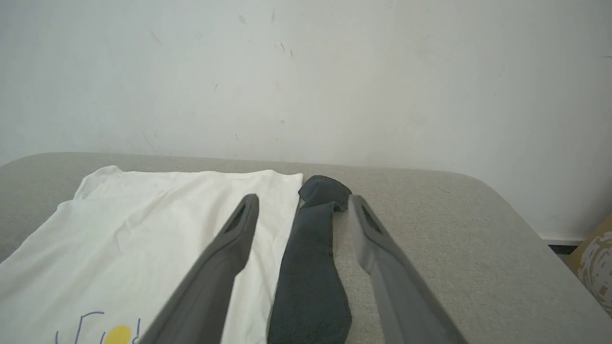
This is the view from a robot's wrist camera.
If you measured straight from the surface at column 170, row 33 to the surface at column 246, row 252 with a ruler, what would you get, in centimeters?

I get 58.4 cm.

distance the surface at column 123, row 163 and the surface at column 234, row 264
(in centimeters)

Best guess: 53.4 cm.

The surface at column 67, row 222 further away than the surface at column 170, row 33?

no

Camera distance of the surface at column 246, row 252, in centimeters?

Somewhere near 8.8 cm.

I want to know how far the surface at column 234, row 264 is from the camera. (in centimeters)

I'd say 8.1 cm.

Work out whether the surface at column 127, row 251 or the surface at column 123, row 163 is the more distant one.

Farther: the surface at column 123, row 163

